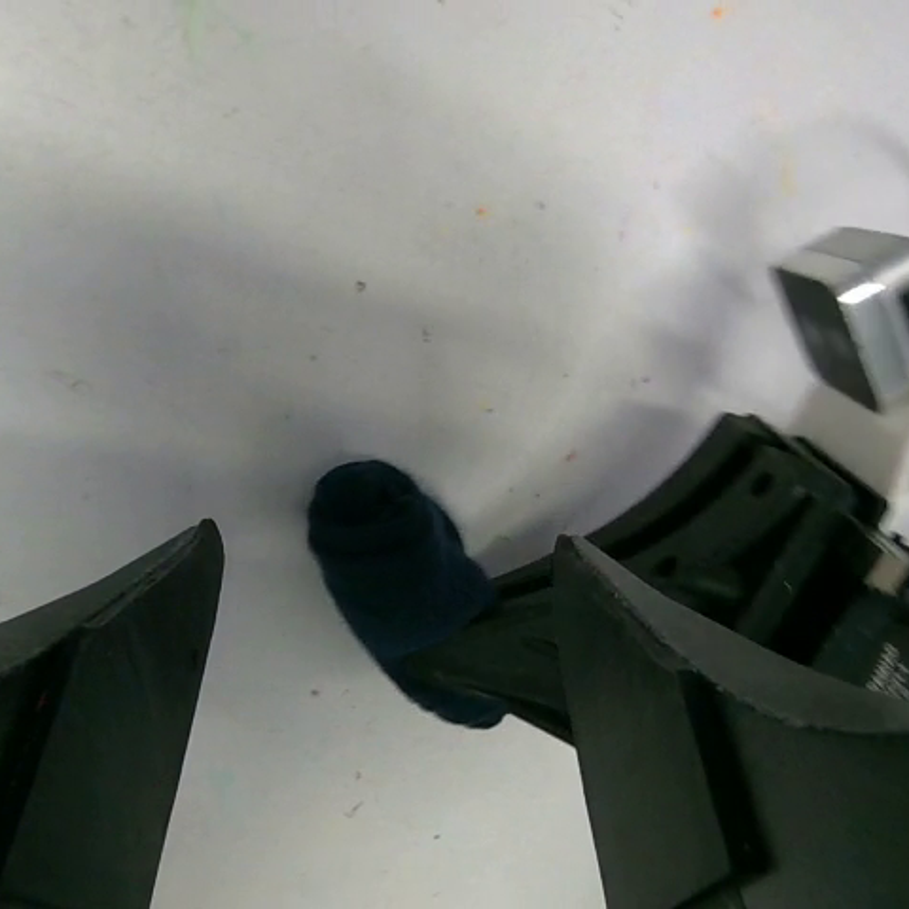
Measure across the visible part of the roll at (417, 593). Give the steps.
Physical size ≈ 4.1 cm
Edges: (354, 635), (472, 559)
Size in pixels = √((472 − 354)² + (635 − 559)²) = 140 px
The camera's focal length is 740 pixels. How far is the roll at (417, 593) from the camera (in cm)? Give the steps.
Distance from the camera = focal length × physical size ÷ size in pixels = 740 × 4.1 ÷ 140 = 21.7 cm
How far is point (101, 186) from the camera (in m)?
0.16
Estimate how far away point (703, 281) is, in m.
0.27
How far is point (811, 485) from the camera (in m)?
0.18
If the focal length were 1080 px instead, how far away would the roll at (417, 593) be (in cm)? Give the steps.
Distance from the camera = focal length × physical size ÷ size in pixels = 1080 × 4.1 ÷ 140 = 31.6 cm
